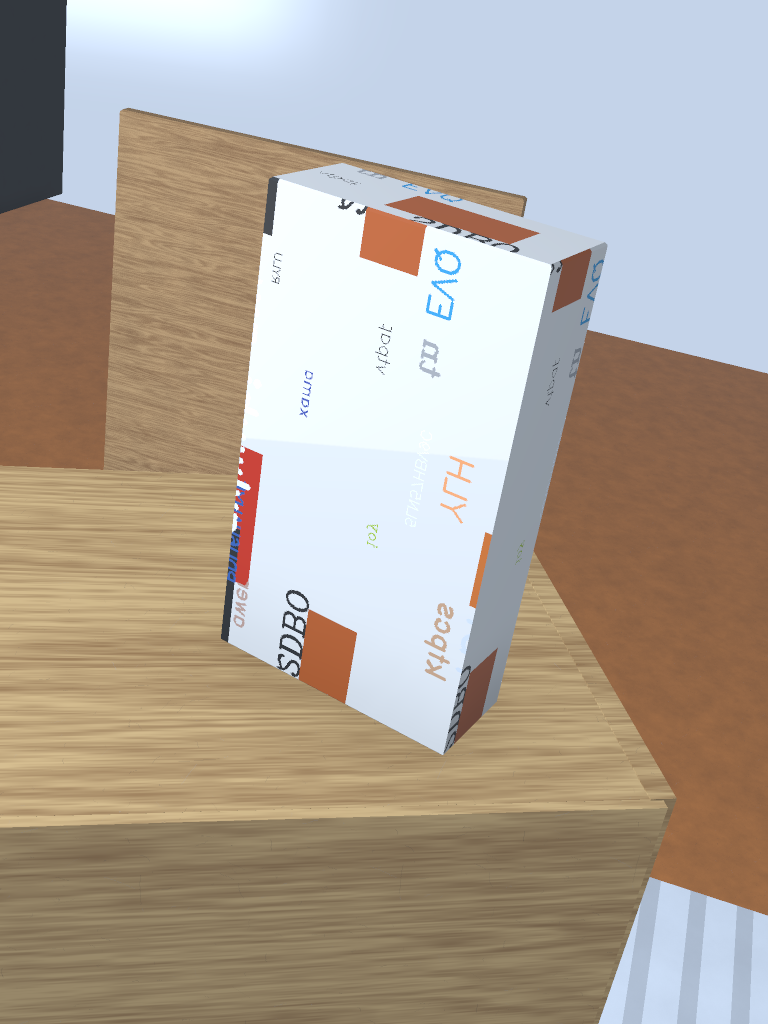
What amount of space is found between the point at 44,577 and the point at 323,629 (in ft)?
0.373

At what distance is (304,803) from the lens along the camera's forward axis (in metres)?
0.355

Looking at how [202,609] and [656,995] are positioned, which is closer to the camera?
[202,609]

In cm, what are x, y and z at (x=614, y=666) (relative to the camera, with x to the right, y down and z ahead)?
(53.6, 36.0, 281.8)

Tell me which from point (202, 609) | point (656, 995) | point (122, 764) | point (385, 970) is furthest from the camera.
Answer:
point (656, 995)

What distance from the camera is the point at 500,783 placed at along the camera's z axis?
0.376 metres

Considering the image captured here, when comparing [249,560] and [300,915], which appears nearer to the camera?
[300,915]

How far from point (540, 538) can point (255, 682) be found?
2.947 meters

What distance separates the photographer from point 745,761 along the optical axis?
2576 millimetres

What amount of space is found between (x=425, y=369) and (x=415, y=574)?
0.211 feet

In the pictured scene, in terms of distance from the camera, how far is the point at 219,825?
1.130 ft

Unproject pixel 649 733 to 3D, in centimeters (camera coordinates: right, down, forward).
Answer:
(57.3, 47.8, 261.2)

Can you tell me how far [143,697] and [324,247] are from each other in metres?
0.153

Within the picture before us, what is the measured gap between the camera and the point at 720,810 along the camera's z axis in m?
2.423

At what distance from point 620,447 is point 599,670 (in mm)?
3578

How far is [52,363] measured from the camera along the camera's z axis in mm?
3843

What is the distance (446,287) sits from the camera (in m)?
0.325

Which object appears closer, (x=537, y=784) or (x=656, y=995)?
(x=537, y=784)

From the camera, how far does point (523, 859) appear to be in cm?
37.7

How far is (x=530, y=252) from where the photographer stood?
1.033ft

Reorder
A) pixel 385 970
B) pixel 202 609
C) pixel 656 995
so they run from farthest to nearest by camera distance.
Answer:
pixel 656 995, pixel 202 609, pixel 385 970

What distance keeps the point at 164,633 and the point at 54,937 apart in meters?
0.107

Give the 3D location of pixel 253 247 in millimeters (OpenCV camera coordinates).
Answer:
(-264, -534, 2445)
